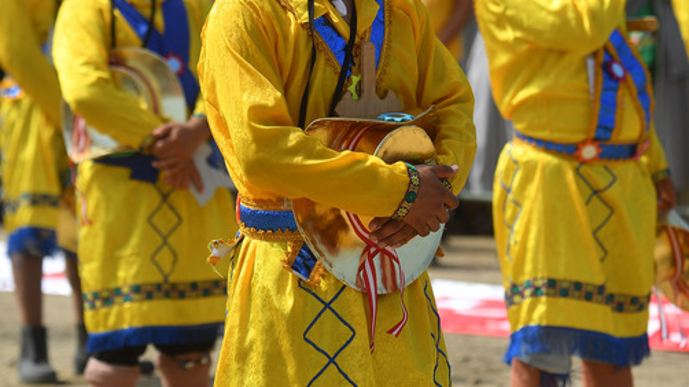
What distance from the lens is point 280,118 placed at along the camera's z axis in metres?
7.71

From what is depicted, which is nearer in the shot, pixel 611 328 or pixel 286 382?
pixel 286 382

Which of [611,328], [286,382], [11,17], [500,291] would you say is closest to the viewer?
[286,382]

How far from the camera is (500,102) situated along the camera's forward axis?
37.7ft

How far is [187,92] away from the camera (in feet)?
40.0

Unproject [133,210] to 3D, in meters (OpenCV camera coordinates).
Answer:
(-0.72, 0.06, 11.71)

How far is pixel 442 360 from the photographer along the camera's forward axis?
8.29m

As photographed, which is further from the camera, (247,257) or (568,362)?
(568,362)

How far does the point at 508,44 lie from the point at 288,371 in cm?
347

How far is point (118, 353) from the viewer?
1182cm

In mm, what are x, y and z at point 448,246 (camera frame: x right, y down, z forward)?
(682, 348, 22511)

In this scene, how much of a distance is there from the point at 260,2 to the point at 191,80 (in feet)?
14.0

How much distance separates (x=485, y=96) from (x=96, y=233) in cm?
1057

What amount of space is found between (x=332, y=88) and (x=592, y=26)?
108 inches

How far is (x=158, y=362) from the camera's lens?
11.9 m

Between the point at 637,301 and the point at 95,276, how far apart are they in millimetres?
1913

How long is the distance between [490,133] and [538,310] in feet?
36.8

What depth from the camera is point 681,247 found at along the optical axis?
11616 millimetres

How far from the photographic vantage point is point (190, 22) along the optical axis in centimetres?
1242

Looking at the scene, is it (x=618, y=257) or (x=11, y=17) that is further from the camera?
(x=11, y=17)

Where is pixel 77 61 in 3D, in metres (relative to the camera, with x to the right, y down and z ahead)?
(-0.91, -0.45, 11.73)

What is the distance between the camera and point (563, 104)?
11127 millimetres

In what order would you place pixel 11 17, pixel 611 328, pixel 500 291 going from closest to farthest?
pixel 611 328, pixel 11 17, pixel 500 291
